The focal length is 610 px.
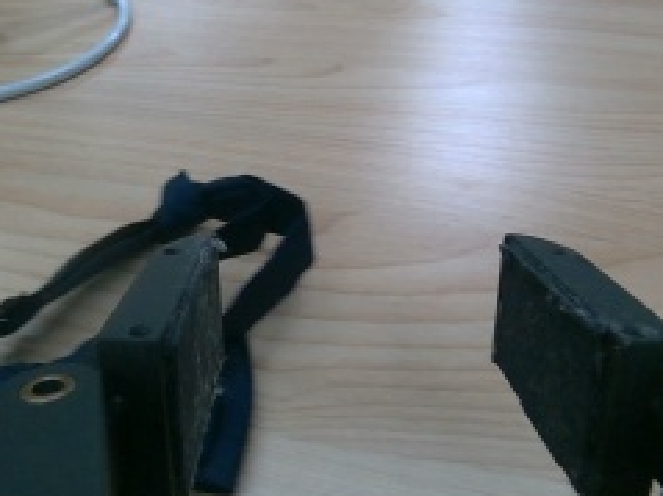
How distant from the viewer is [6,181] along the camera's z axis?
218mm

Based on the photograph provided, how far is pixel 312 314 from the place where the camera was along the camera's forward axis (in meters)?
0.181

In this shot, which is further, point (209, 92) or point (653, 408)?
point (209, 92)

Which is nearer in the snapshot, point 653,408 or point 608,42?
point 653,408

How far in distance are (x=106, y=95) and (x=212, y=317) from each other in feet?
0.638

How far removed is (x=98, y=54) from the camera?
274 millimetres

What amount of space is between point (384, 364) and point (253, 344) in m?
0.038

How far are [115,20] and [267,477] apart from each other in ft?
0.818

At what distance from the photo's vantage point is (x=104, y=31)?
0.294m

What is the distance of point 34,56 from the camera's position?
27.7cm

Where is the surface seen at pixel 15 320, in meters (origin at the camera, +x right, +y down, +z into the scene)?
(-0.092, 0.021, 0.172)

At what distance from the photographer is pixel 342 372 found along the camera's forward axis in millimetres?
168

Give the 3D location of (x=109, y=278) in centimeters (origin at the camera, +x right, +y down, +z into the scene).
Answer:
(-7.1, 1.0, 18.9)

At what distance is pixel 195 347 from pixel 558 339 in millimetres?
50

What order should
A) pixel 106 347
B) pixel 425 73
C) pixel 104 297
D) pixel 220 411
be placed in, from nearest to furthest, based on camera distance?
pixel 106 347 < pixel 220 411 < pixel 104 297 < pixel 425 73

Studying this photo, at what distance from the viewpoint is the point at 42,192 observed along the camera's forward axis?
21.5 cm

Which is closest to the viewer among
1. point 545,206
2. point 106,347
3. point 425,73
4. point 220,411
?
point 106,347

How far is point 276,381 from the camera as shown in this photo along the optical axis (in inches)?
6.52

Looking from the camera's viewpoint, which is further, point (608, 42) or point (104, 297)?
point (608, 42)

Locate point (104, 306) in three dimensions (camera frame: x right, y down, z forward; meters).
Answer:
(-0.069, 0.018, 0.181)

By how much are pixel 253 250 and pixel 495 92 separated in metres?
0.137

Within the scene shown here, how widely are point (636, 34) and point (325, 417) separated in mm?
260

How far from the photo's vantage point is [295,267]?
186 millimetres
